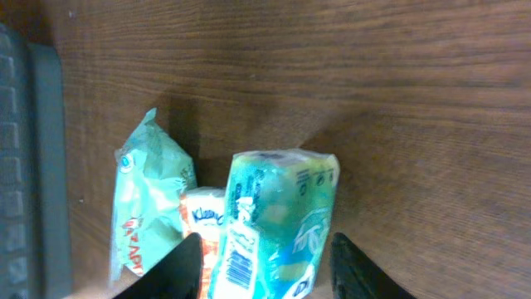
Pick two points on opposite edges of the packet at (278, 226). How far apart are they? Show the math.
Physical span: about 4.5 cm
Opposite edges: (225, 218), (326, 235)
Span in the image = sqrt((326 - 225)^2 + (235 - 218)^2) = 102 px
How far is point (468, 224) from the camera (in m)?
0.104
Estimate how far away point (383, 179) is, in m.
0.121
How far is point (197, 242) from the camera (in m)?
0.087
